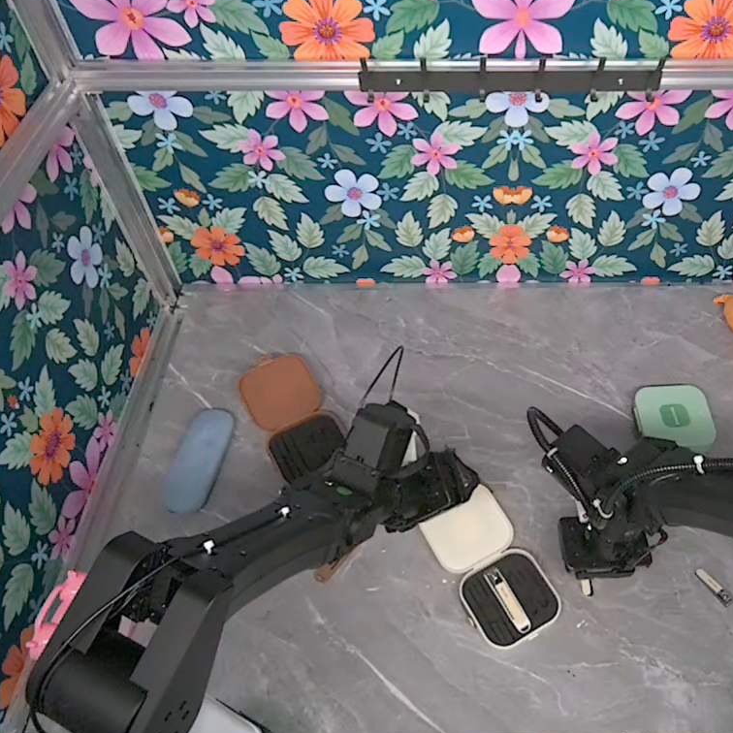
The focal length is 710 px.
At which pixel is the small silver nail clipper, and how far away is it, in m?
(718, 591), 0.887 m
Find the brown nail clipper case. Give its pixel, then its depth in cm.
(281, 390), 107.1 cm
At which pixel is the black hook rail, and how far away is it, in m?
(600, 79), 0.936 m
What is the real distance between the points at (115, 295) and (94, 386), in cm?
15.5
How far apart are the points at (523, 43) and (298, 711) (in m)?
0.867
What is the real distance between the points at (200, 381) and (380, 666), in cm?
52.6
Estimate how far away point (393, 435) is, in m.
0.730
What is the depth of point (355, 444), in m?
0.721
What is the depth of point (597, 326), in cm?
118.3
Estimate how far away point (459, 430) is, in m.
1.051
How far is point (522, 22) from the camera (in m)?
0.910
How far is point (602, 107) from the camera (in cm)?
101.0
